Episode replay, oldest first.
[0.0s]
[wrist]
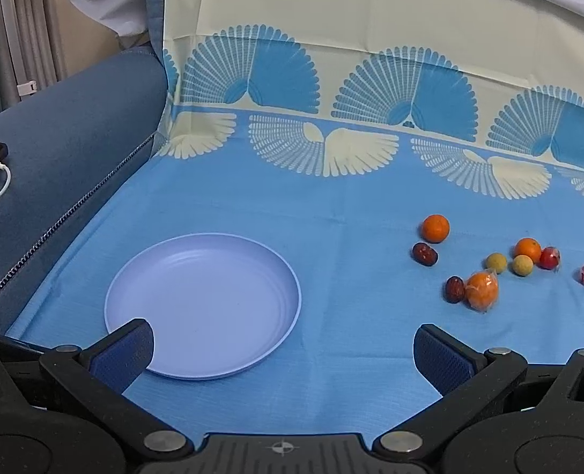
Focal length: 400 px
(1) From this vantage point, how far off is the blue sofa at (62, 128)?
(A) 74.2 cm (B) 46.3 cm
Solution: (B) 46.3 cm
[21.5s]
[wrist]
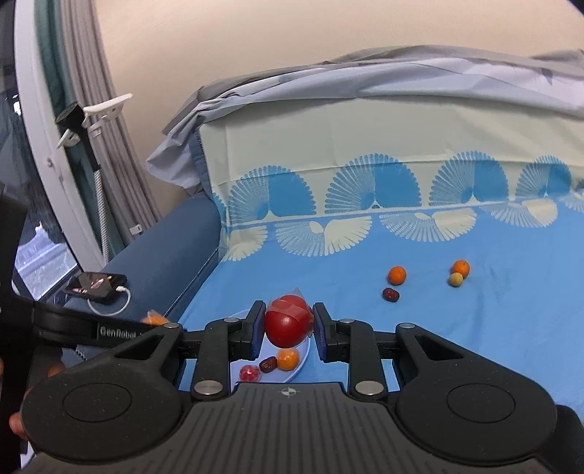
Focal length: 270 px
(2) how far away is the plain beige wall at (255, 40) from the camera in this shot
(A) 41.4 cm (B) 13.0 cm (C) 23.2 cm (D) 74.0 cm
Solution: (D) 74.0 cm
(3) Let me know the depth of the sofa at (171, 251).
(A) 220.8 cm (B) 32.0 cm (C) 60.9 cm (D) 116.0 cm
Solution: (C) 60.9 cm
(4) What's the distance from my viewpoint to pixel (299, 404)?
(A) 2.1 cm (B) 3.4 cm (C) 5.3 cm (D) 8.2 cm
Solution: (C) 5.3 cm
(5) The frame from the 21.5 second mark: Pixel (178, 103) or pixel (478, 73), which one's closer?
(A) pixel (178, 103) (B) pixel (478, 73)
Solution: (B) pixel (478, 73)
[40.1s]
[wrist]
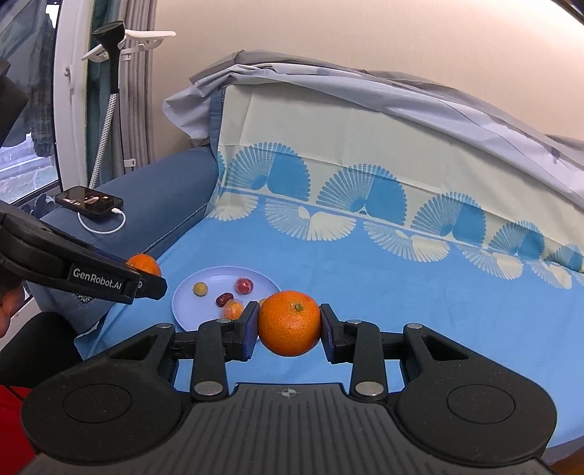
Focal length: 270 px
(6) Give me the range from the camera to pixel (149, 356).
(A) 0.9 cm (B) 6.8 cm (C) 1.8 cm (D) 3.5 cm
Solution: (B) 6.8 cm
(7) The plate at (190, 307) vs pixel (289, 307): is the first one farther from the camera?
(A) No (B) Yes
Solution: (B) Yes
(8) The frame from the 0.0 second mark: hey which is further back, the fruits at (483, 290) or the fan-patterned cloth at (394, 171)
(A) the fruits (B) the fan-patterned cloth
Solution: (B) the fan-patterned cloth
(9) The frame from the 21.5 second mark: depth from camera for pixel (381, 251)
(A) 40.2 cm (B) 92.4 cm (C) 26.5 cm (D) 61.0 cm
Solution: (D) 61.0 cm
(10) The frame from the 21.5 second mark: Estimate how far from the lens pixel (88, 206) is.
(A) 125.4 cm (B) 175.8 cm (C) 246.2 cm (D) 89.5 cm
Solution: (D) 89.5 cm
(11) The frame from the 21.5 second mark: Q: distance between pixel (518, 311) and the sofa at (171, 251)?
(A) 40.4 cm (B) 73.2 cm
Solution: (B) 73.2 cm
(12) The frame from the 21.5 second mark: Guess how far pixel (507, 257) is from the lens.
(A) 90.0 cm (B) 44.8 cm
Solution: (B) 44.8 cm
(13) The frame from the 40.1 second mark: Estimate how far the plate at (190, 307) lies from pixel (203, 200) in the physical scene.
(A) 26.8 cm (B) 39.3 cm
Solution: (B) 39.3 cm
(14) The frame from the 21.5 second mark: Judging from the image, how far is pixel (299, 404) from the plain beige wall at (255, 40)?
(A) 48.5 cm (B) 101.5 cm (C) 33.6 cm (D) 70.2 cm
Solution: (B) 101.5 cm
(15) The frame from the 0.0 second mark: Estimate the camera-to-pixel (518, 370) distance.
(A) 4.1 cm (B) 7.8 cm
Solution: (B) 7.8 cm
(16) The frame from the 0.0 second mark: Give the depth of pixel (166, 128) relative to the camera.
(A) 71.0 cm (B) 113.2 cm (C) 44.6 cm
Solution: (A) 71.0 cm
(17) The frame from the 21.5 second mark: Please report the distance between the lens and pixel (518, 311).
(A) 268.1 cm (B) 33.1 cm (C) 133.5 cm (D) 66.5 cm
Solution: (B) 33.1 cm
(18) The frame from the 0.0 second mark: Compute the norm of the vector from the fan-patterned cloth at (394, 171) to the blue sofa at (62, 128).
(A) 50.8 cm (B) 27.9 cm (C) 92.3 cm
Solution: (A) 50.8 cm
